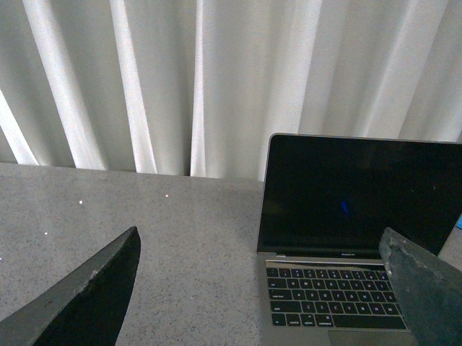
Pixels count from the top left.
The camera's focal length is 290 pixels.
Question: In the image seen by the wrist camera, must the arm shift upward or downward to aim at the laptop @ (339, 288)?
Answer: Down

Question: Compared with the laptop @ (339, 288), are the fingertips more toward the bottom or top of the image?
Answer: Top

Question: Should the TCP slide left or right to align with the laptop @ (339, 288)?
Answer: Right

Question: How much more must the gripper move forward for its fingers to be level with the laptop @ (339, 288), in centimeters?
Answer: 20.1 cm

